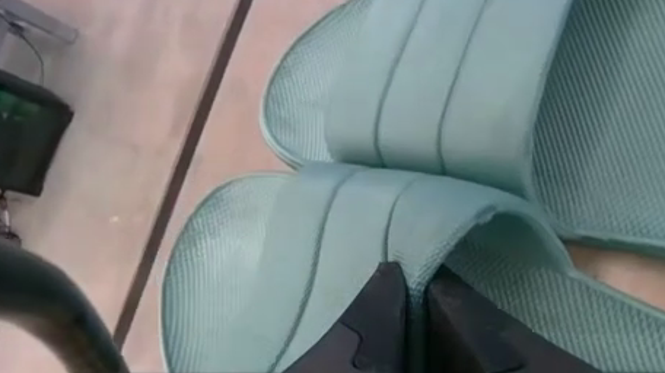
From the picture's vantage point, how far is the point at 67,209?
221.9 centimetres

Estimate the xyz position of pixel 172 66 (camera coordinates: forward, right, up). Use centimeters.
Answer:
(208.1, -67.2, 50.9)

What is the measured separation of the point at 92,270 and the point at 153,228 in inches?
14.89

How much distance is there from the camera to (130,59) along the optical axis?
2264mm

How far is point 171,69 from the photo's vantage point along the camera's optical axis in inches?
81.93

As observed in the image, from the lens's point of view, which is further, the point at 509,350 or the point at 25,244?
the point at 25,244

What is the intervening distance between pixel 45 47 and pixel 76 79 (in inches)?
14.76

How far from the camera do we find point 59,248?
2175 millimetres

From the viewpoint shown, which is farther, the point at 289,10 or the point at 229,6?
the point at 229,6

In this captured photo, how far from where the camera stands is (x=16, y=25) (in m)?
2.534

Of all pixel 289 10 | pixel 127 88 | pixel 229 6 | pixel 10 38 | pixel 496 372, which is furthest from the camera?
pixel 10 38

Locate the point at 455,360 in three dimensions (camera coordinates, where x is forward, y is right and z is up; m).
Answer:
(0.072, 0.019, -0.027)

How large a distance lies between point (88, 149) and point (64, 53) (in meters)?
0.701

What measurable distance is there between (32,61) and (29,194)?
74.9 centimetres

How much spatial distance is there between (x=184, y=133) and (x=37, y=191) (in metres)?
0.974

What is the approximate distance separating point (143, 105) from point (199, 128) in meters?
0.398

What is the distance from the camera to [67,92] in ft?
8.152

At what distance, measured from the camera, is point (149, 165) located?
1.983m

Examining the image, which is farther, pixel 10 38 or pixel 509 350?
pixel 10 38

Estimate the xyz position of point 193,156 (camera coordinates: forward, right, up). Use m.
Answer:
(1.851, -0.525, 0.112)

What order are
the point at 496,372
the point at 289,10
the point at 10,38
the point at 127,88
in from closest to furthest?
1. the point at 496,372
2. the point at 289,10
3. the point at 127,88
4. the point at 10,38

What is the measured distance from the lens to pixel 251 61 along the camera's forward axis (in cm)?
181.8

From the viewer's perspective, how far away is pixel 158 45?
218.0cm
